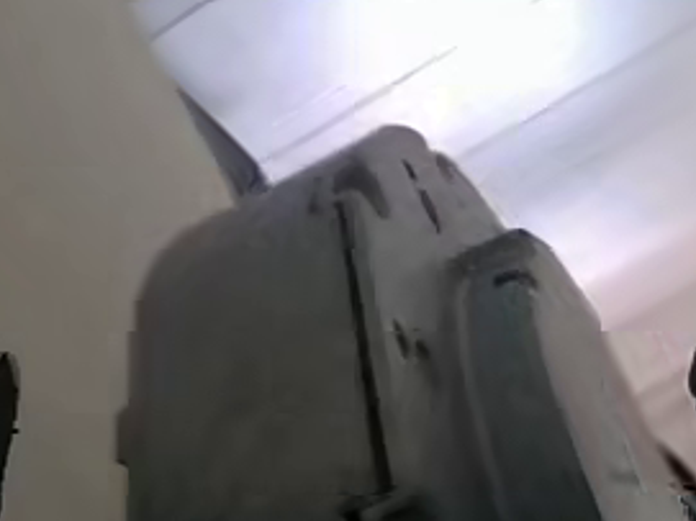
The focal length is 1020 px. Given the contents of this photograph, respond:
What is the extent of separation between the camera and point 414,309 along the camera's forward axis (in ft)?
0.34

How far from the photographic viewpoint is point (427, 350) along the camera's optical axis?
10.1 centimetres

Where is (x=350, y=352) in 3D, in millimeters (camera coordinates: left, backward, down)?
(0, -94, 9)

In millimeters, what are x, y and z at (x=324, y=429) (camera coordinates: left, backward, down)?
(2, -89, 15)

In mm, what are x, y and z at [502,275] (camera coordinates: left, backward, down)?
(-16, -111, 2)

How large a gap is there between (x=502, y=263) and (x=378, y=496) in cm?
3.8

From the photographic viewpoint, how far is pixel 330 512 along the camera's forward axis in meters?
0.09

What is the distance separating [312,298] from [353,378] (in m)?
0.01

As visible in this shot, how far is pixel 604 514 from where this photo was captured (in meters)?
0.09

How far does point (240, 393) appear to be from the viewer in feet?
0.32

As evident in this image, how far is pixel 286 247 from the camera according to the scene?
0.354ft

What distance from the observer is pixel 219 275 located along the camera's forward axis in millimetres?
109

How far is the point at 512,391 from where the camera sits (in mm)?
97

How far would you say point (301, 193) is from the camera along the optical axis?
0.382ft
